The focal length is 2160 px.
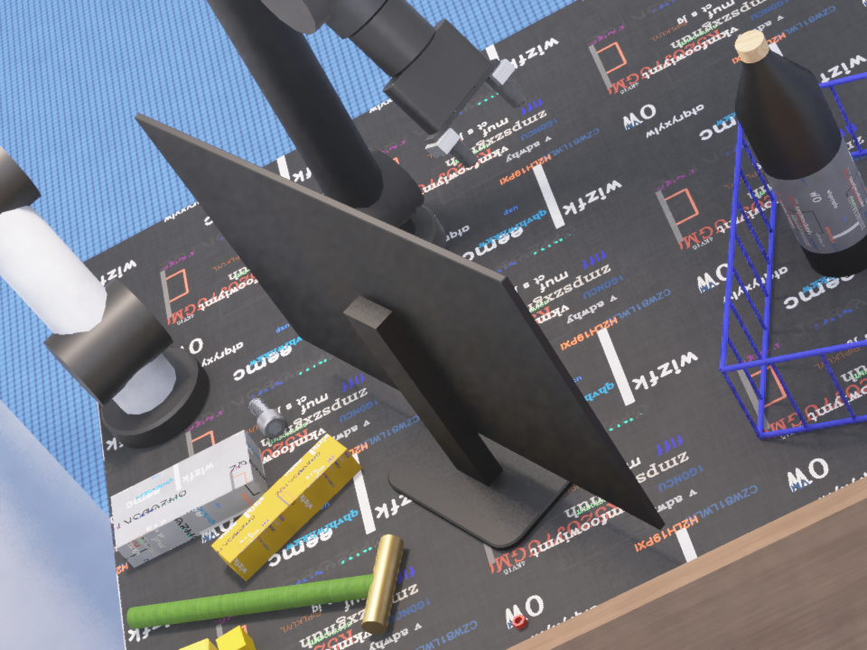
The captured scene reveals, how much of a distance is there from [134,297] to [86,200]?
5.542ft

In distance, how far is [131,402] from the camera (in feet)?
8.596

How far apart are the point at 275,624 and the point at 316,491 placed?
16.2 centimetres

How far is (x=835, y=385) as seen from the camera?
2.129 meters

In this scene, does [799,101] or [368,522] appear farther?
[368,522]

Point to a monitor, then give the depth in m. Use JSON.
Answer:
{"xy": [425, 342], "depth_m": 2.167}

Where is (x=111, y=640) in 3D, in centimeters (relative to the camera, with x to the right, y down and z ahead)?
(-45.7, 44.8, 306.5)

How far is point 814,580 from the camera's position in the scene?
1.727 meters

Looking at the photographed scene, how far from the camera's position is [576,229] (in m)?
2.551

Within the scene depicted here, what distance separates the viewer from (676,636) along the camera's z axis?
1739 mm

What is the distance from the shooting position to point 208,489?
248.0cm

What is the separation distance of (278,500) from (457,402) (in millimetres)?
281

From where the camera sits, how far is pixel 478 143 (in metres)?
2.744

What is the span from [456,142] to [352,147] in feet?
1.424

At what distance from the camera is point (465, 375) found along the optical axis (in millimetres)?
2157

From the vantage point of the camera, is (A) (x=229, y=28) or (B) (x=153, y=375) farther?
(B) (x=153, y=375)

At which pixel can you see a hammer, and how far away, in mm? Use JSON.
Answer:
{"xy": [291, 597], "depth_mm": 2333}

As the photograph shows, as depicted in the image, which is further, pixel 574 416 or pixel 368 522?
pixel 368 522

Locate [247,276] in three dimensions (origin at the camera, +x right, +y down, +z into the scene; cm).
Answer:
(-23.9, -6.2, 277.7)
